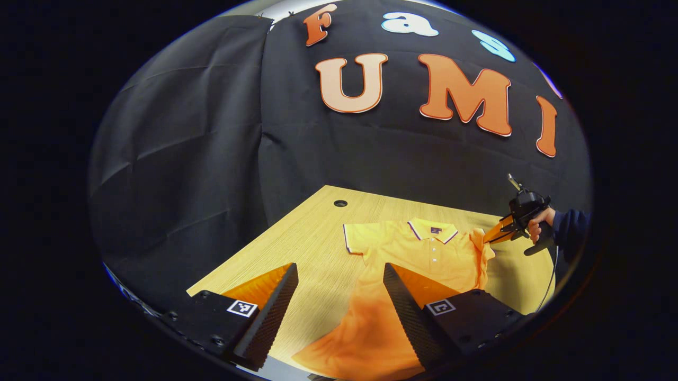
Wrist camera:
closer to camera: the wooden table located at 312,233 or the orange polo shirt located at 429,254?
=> The orange polo shirt
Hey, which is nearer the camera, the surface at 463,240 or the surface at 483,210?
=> The surface at 463,240
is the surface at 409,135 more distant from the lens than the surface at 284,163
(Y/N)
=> N
